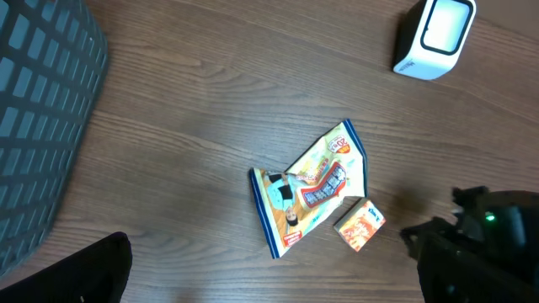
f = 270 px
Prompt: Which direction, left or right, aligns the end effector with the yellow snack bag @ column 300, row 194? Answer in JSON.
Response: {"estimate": "right"}

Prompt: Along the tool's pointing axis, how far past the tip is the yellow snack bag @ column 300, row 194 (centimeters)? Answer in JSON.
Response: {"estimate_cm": 27.9}

